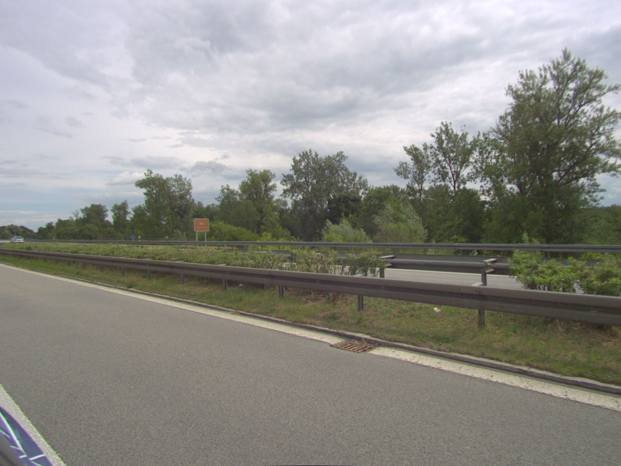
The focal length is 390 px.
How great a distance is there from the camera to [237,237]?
3969 cm

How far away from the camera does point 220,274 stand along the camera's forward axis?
28.7ft

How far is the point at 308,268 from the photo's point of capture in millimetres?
8117

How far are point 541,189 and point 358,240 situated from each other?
21651 millimetres

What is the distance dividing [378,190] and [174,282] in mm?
43333

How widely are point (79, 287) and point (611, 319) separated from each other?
12.5 meters

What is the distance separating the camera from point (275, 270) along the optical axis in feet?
26.6

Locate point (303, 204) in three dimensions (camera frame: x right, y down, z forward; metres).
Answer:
(-1.15, -4.78, 66.36)

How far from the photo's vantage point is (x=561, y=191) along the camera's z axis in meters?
37.1

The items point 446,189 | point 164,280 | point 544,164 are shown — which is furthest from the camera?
point 446,189

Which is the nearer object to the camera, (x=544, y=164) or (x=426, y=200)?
(x=544, y=164)

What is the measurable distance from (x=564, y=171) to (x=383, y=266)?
40.9m

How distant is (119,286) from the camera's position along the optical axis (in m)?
11.5

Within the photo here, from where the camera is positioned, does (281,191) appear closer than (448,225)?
No

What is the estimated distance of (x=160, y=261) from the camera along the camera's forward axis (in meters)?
10.6

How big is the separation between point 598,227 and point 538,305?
4066 centimetres

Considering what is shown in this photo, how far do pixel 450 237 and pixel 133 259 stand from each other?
48927 mm

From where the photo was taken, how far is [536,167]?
3955cm

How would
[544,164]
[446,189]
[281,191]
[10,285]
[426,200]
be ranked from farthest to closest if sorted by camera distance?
1. [281,191]
2. [426,200]
3. [446,189]
4. [544,164]
5. [10,285]

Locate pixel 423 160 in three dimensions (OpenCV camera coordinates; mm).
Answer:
(18509, -11495, 63439)

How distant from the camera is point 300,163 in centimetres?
6982

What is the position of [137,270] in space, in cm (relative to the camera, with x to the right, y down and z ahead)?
(-629, 132, 1408)

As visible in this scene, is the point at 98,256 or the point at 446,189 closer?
the point at 98,256
